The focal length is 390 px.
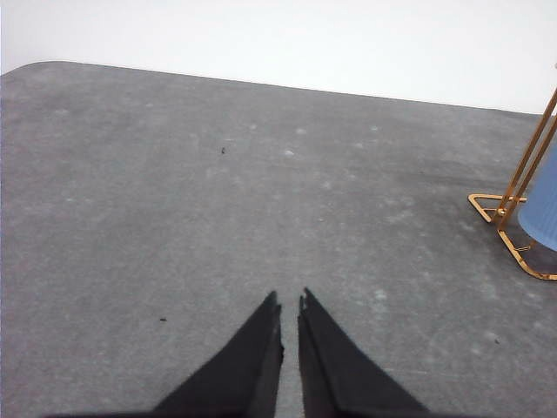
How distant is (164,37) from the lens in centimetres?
66.3

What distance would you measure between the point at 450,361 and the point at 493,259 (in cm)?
13.4

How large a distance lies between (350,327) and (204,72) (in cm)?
56.6

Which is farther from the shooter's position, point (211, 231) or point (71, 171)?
point (71, 171)

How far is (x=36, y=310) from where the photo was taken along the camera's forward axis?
246 millimetres

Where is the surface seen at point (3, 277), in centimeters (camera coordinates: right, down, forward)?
(-19.1, 4.6, 26.5)

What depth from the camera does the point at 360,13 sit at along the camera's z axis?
0.64 meters

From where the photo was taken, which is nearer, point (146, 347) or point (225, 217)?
point (146, 347)

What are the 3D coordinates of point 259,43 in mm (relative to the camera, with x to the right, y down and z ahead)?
(-50, -278, 666)

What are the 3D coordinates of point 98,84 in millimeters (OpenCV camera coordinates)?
(-290, -188, 604)

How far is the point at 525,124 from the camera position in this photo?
0.68 metres

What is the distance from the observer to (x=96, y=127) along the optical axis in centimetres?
47.7

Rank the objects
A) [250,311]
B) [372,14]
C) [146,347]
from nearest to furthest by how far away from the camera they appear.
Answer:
1. [146,347]
2. [250,311]
3. [372,14]

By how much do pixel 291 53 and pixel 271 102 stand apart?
0.362ft

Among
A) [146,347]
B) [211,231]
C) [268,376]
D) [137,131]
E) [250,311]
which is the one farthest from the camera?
[137,131]

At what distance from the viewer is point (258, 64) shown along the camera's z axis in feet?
2.25

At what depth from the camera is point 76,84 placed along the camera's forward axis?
0.59 metres

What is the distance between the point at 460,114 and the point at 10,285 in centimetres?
66.8

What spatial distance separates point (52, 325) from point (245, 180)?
22.1cm

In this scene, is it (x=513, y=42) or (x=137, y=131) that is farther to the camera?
(x=513, y=42)

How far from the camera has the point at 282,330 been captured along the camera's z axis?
254mm

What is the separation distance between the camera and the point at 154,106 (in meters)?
0.55

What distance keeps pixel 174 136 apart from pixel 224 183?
12.4 cm
